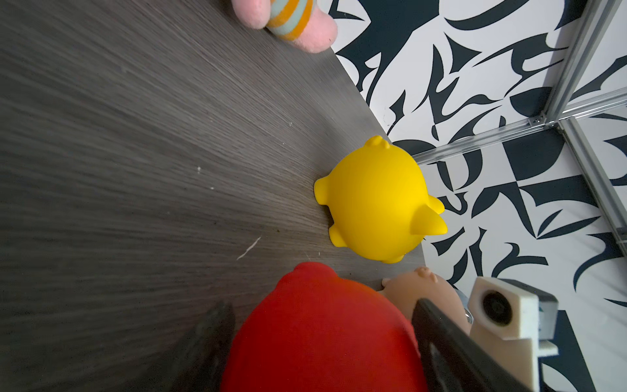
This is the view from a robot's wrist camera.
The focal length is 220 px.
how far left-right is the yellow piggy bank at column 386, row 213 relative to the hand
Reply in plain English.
The left/right gap between the gripper fingers and the yellow piggy bank at column 386, row 213 measures 0.059 m right.
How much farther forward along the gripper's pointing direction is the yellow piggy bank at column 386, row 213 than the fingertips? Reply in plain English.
The gripper's remaining advance to be level with the yellow piggy bank at column 386, row 213 is 0.100 m.
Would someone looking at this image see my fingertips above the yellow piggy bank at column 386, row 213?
No.
